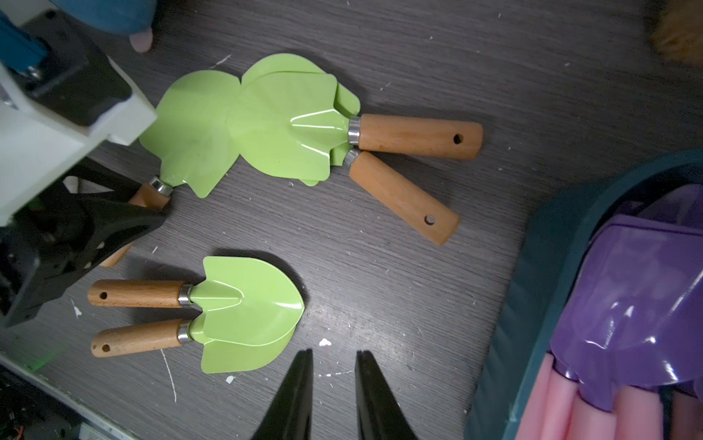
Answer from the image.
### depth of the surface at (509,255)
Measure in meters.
0.178m

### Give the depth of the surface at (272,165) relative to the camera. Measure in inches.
7.8in

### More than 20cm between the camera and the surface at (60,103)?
nope

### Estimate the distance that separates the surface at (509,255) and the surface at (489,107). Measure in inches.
3.9in

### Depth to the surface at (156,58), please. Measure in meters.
0.218m

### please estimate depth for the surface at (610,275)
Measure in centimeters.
12.5cm

